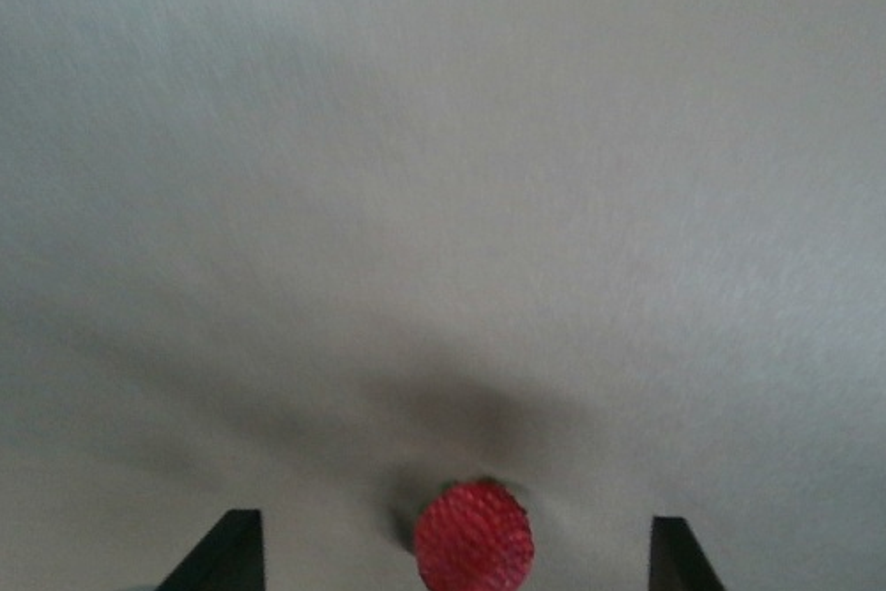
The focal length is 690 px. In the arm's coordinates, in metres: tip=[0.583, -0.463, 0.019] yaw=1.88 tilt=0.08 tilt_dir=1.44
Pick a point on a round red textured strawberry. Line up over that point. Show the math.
Round red textured strawberry: pixel (474, 544)
Spot straight below the gripper: (457, 557)
Error right in the image ≈ 0.004 m
Error up in the image ≈ 0.005 m
Image right, in the arm's axes = (cos(yaw), sin(yaw)) = (cos(1.88), sin(1.88)) = (-0.304, 0.953)
Image up, in the arm's axes = (-sin(yaw), cos(yaw)) = (-0.953, -0.304)
Move = error right × image right + error up × image up = 0.004 × (-0.304, 0.953) + 0.005 × (-0.953, -0.304) = (-0.006, 0.002) m
New position = tip + move = (0.583, -0.463) + (-0.006, 0.002) = (0.577, -0.461) m
Distance to move = √((-0.006)² + 0.002²) = 0.006 m
Lined up already (within 0.02 m)? 0.006 < 0.02, so yes
